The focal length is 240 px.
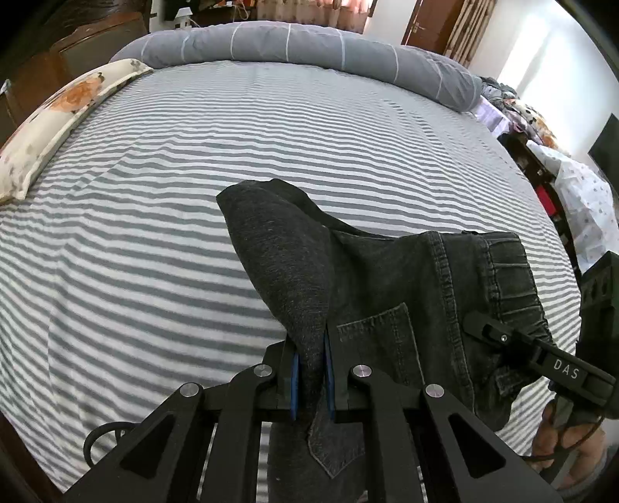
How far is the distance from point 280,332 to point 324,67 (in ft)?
2.697

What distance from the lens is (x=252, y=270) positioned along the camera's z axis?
0.119 meters

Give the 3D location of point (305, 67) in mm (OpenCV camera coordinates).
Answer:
(-20, -626, 574)

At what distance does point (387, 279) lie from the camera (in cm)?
19.1

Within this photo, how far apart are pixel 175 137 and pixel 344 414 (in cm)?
40.2

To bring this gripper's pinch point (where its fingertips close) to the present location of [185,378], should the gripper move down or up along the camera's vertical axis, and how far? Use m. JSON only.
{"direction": "down", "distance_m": 0.059}

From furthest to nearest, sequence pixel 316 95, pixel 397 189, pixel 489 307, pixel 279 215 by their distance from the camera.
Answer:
pixel 316 95 → pixel 397 189 → pixel 489 307 → pixel 279 215

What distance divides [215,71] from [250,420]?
2.528 ft

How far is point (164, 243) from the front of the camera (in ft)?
0.686

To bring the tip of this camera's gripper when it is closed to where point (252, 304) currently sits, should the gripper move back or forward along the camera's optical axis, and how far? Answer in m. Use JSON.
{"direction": "forward", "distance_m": 0.070}

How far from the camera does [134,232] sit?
0.206 m

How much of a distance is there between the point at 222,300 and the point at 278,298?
0.346 ft

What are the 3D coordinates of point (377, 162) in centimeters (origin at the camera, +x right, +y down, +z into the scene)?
(10.3, -15.7, 34.0)

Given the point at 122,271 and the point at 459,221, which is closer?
the point at 122,271

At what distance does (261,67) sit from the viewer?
1.703ft

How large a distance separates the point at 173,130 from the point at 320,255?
14.00 inches

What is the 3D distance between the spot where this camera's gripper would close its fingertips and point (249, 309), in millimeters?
86

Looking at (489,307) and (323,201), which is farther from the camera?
(323,201)

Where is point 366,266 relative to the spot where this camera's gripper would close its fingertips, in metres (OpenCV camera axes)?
(0.046, -0.032, 0.061)

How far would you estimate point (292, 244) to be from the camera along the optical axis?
0.410ft

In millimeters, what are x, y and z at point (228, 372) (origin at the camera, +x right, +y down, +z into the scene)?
(-66, 87, 168)

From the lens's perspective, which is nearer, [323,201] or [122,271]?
[122,271]

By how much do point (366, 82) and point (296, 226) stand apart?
0.741 meters

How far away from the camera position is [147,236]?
0.208m

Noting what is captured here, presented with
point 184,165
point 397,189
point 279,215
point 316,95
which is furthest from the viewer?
point 316,95

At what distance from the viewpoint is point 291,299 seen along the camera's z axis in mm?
111

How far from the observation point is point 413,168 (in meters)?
0.362
